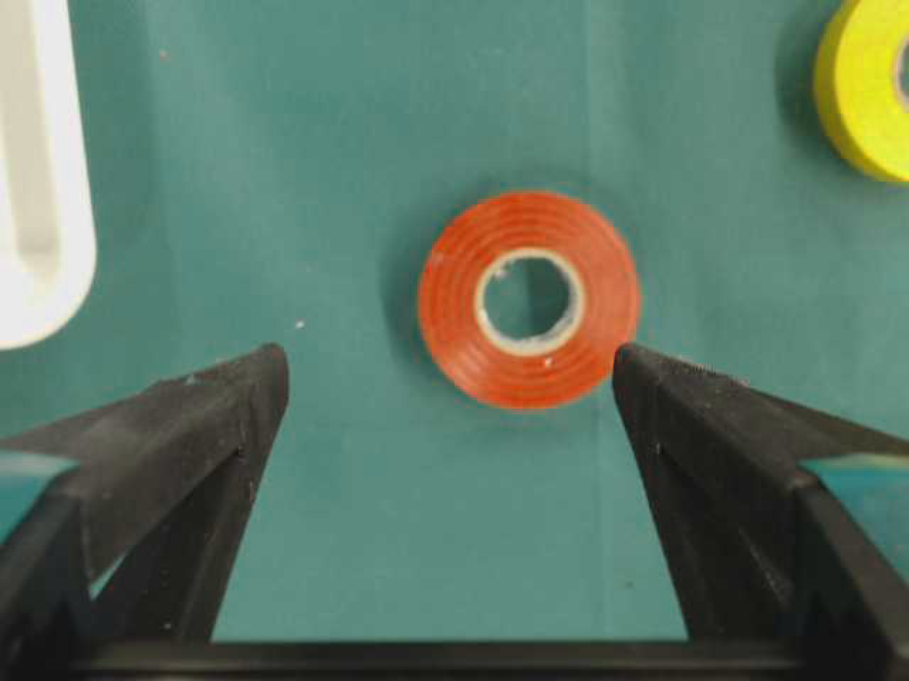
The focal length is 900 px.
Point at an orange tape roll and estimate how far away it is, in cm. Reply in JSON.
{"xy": [537, 372], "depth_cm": 30.6}
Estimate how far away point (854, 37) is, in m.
0.291
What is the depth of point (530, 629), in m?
0.340
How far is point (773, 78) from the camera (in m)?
0.308
